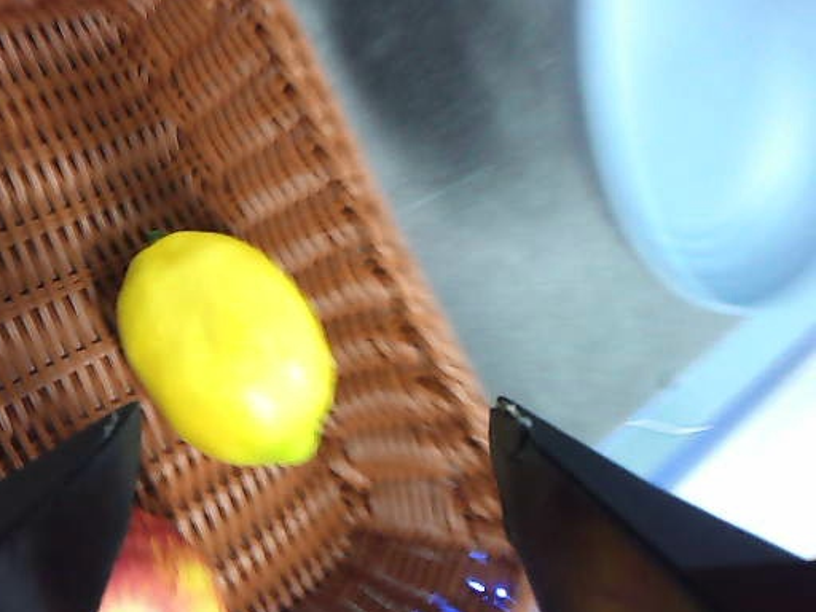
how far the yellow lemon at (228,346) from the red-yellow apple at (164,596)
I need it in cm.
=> About 6.5 cm.
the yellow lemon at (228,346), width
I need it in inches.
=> About 2.2 in.
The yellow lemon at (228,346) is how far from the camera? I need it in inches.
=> About 8.0 in.
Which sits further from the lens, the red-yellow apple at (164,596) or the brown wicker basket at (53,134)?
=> The brown wicker basket.
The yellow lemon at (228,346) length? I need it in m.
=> About 0.080 m.
